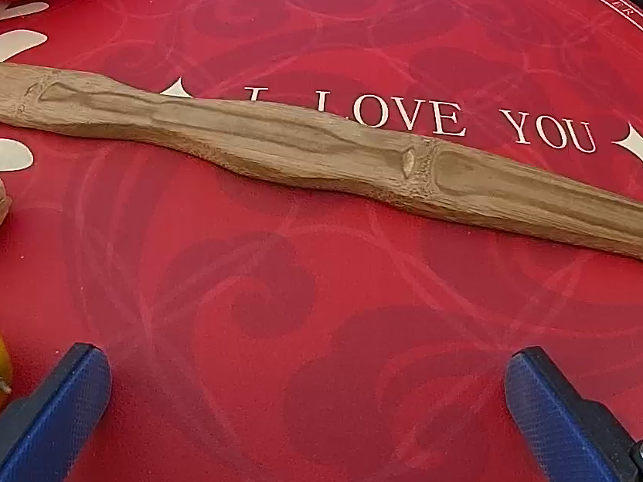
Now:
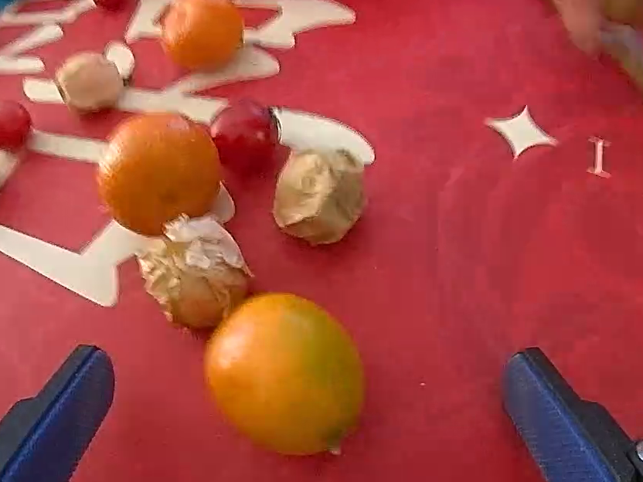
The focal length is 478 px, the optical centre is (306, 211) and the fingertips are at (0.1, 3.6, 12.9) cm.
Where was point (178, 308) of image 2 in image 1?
out of view
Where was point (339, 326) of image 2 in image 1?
out of view
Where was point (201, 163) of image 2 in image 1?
out of view
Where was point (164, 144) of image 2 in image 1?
out of view
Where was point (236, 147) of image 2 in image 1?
out of view
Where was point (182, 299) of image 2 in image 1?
out of view
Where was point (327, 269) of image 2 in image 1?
out of view
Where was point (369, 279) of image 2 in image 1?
[15, 266]
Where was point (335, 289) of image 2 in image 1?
out of view
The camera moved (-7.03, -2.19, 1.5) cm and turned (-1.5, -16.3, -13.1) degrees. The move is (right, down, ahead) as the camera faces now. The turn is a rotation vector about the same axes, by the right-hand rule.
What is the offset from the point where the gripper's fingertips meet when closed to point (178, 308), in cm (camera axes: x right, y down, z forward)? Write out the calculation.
Same point in image 1: out of view, so can't triangulate
Depth by eye: about 11.3 cm
Right of the camera: about -3.2 cm
Down from the camera: about 2.4 cm
Offset = (right, down, depth) - fingertips = (-3.2, 2.4, 11.3) - (0.1, 3.6, 12.9) = (-3.3, -1.2, -1.6) cm
Between the fingers? maybe
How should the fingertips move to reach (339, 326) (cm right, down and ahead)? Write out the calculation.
Same point in image 1: out of view, so can't triangulate
Depth by eye: about 10.3 cm
Right of the camera = (x - centre x) * depth / focal length = (339 - 306) * 10.3 / 478 = 0.7 cm
Down from the camera = (y - centre y) * depth / focal length = (326 - 211) * 10.3 / 478 = 2.5 cm
Offset = (right, down, depth) - fingertips = (0.7, 2.5, 10.3) - (0.1, 3.6, 12.9) = (0.6, -1.1, -2.6) cm
Between the fingers? maybe
